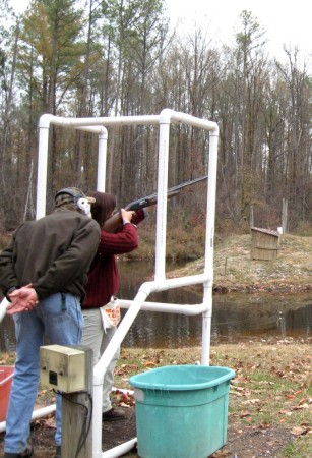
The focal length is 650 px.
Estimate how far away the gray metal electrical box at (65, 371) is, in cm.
325.6
